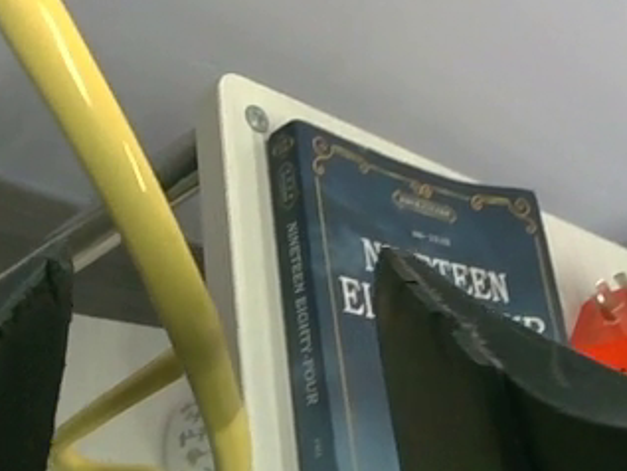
<question>distance from camera to the spot at <489, 155> (cm)?</question>
<answer>65.5</answer>
<question>So how far away from us is the spot at <430, 200> in this picture (cm)?</question>
<answer>34.3</answer>
<question>How far into the scene is the spot at <8, 196>, counting from the camera (cm)?</question>
<answer>62.1</answer>
<question>Tell me if the spot at <323, 458> is farther away than the spot at <58, 147>. Write 1 for yes and 0 for no.</question>
<answer>0</answer>
<question>From where this photo was taken, how far away is the spot at <194, 90> (cm)?</question>
<answer>54.6</answer>
<question>What's the depth of the spot at <198, 105> in this frame (cm)?</question>
<answer>30.8</answer>
<question>Tell me how far it is between the spot at <198, 105> and the spot at <58, 147>. Measure in cm.</question>
<answer>33.6</answer>
